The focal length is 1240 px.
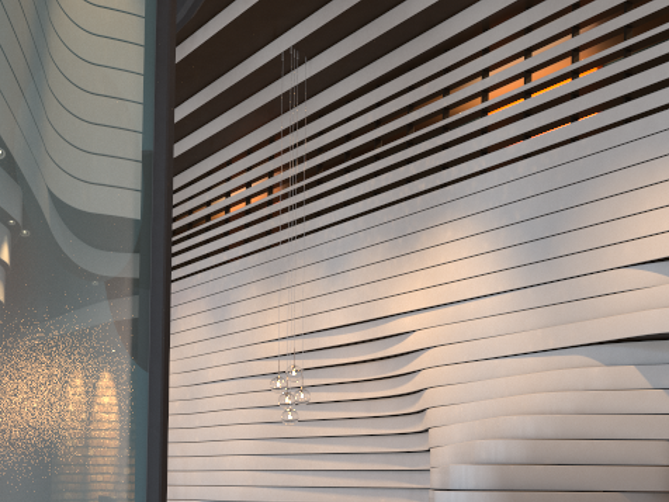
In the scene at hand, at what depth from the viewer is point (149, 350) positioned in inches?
76.9

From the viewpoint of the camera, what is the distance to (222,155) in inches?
612

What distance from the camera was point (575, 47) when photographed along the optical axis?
9.81 meters

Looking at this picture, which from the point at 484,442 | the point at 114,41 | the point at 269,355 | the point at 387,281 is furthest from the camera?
the point at 269,355

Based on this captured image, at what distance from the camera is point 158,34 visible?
2.05 meters

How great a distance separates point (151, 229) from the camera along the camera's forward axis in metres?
1.99

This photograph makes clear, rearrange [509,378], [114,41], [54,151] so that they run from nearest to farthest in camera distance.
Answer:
[54,151], [114,41], [509,378]

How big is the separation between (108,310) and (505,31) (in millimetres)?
9193

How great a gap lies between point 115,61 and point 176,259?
14.6m

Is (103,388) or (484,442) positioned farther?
(484,442)

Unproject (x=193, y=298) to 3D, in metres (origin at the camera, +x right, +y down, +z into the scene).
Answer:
(-1.79, 0.61, 15.80)

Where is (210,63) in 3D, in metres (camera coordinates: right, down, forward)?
(-1.33, -1.98, 13.64)

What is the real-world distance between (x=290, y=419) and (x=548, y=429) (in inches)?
149

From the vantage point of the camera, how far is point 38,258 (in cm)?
170

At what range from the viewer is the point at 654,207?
8758 mm

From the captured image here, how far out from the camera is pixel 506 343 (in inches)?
393

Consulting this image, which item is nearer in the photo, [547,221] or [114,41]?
[114,41]

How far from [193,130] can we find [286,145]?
1.79 m

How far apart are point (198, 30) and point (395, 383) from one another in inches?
165

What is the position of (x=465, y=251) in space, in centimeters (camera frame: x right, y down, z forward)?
(113, 0, 1070)

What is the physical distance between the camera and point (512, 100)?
10564 millimetres

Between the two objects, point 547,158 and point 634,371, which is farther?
point 547,158

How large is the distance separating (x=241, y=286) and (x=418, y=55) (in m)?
4.18
